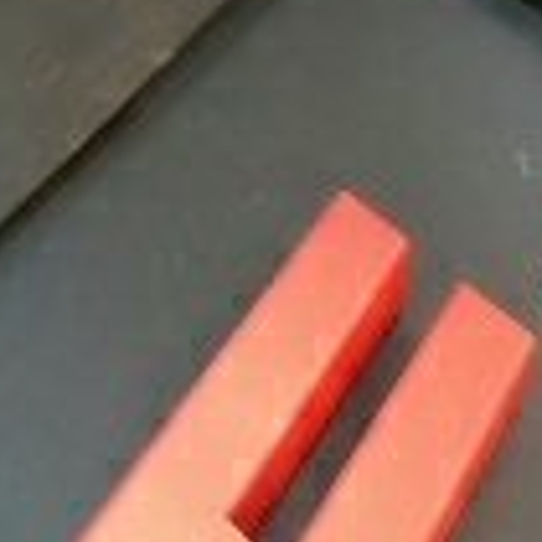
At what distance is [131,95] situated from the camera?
268 mm

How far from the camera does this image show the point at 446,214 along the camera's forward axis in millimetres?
251

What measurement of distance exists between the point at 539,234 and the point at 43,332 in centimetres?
15.0

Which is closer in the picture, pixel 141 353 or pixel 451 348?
pixel 451 348

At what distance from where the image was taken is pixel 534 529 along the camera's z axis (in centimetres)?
20.4

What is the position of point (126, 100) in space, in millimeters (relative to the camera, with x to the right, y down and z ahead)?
(-47, -42, 268)

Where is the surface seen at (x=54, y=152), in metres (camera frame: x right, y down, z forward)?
(-0.066, -0.028, 0.255)

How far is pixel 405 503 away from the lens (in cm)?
18.4

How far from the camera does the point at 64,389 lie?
0.753 ft

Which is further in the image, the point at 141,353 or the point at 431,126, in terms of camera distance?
the point at 431,126

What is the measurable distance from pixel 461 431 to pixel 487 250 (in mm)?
66

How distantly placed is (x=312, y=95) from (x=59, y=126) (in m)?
0.083

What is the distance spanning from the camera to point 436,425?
0.192 m

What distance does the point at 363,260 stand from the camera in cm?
21.5

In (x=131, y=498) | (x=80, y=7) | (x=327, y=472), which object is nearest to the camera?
(x=131, y=498)

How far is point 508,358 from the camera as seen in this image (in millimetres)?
198

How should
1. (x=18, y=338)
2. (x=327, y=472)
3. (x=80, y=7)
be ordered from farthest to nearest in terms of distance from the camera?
(x=80, y=7)
(x=18, y=338)
(x=327, y=472)

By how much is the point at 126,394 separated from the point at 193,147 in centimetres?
7.1

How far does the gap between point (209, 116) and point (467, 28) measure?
97mm

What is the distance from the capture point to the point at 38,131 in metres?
0.253

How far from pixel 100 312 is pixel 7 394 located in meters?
0.030

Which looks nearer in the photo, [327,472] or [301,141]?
[327,472]

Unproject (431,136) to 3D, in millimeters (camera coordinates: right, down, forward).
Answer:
(53, -34, 266)
